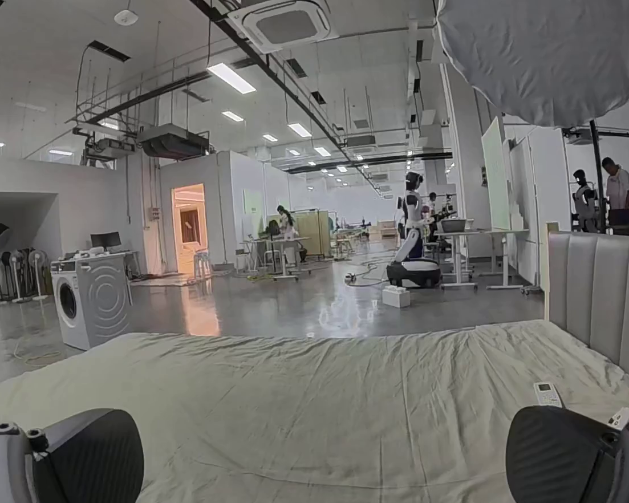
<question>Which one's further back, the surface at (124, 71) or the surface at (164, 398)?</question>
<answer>the surface at (124, 71)</answer>
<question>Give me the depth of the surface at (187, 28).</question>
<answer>5.06 m</answer>
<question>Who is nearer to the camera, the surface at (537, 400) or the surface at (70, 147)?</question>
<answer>the surface at (537, 400)</answer>
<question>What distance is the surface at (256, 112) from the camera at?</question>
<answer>7.85 m</answer>
